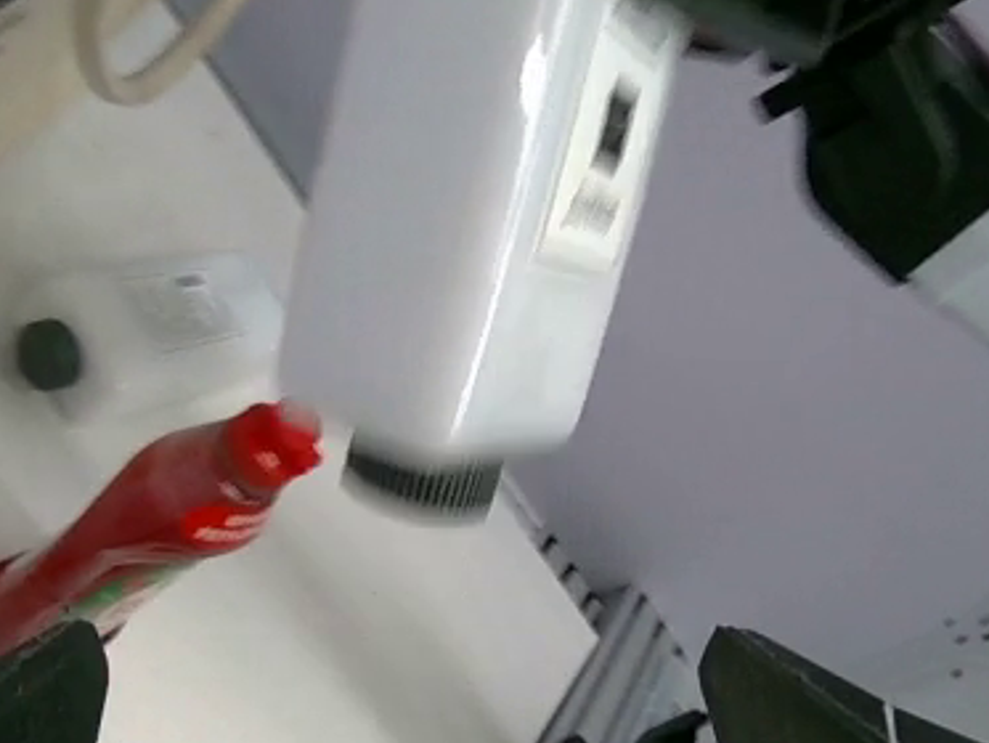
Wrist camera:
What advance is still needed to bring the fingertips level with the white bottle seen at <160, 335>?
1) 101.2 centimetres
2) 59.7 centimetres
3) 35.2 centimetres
3
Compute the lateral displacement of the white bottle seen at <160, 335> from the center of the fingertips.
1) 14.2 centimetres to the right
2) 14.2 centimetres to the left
2
